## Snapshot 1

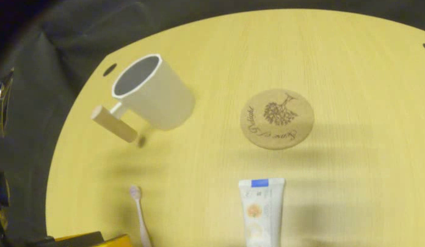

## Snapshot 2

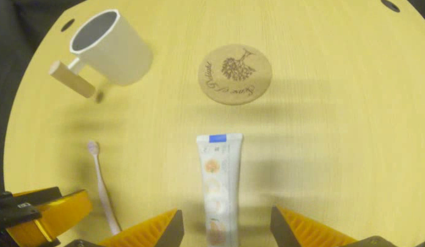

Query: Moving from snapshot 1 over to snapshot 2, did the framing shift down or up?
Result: down
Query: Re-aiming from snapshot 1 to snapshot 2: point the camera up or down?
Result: down
